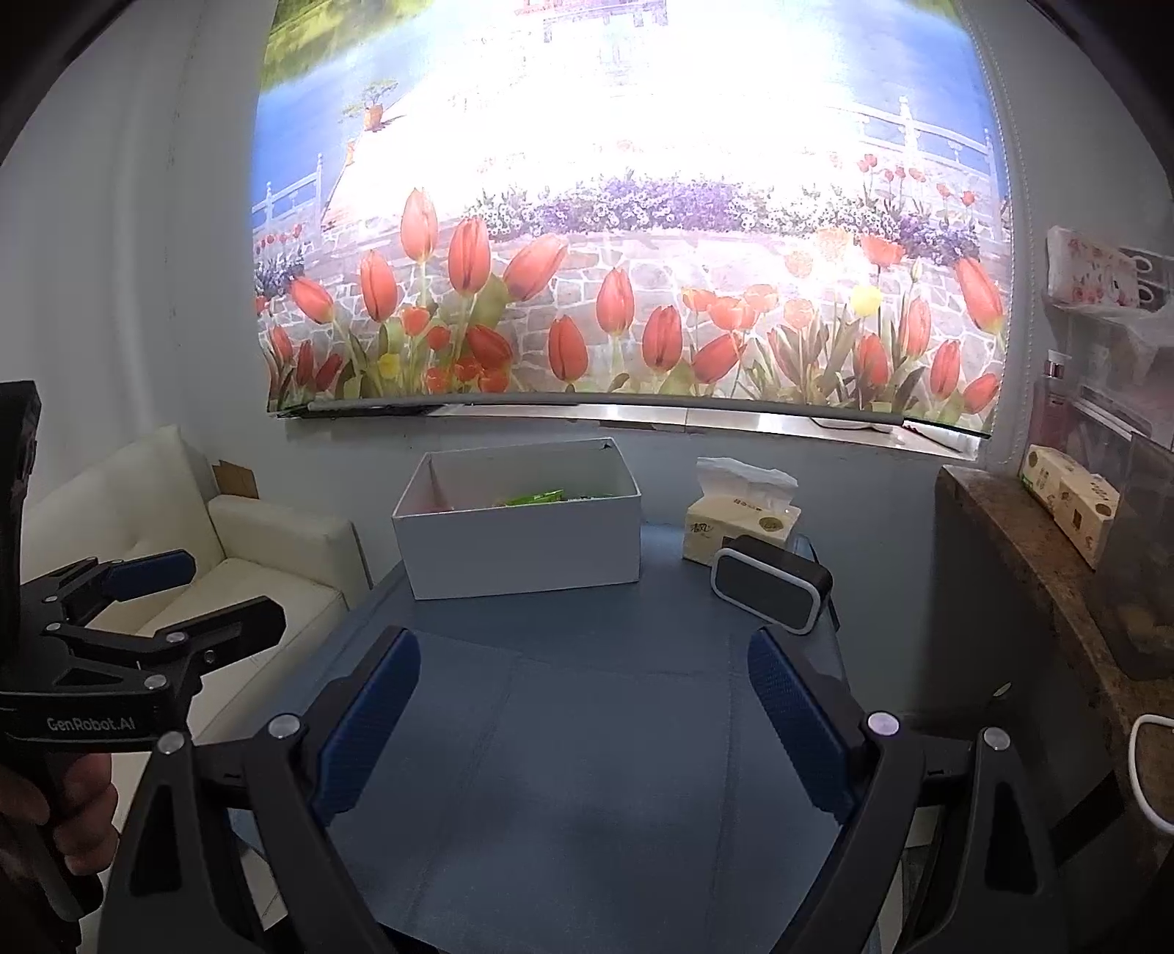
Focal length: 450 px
In the real world, how wide is the white box at (462,544)?
Answer:
28.2cm
What's the camera depth reading for the blue cloth at (585,780)?
Answer:
32.0cm
Depth estimate for the white box at (462,544), please.
Answer:
50.3cm
How far into the scene is the tissue box at (715,521), counting from the camera?
Answer:
54.0cm
What is the depth value of the black speaker at (784,588)?
Answer:
44.4cm
